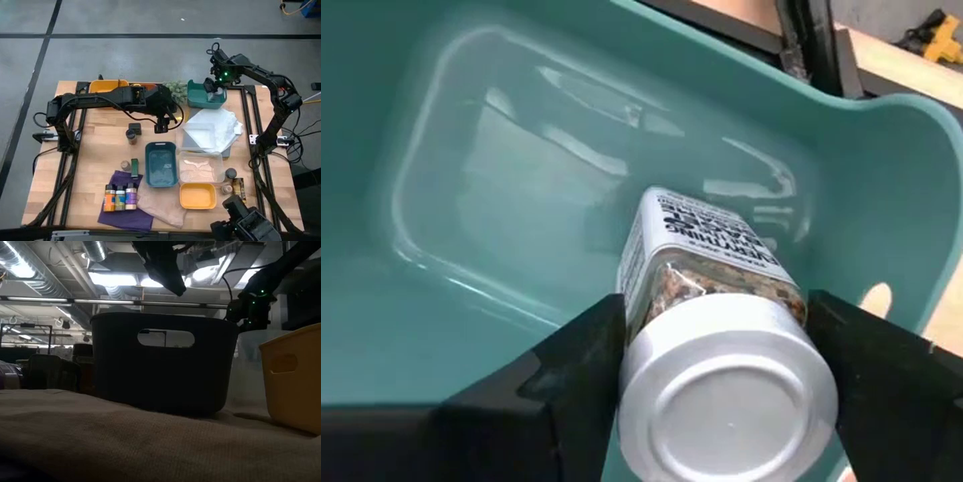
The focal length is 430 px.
- What is the direct line distance between the spice jar located at (712,328) and point (891,145)? Measure in cm.
= 9.2
- what depth is point (752,180) at
Measure in cm.
= 19.0
- How far is it from point (752,180) over to point (408,57)? Measure in cm.
= 15.3
- Is the spice jar located at (712,328) or point (891,145) the nearer one?
= spice jar located at (712,328)
- What's the camera depth reading for point (826,118)? Measure in cm.
= 14.5
- Find the distance between point (543,101) and the camera. Measure in cm.
= 19.4
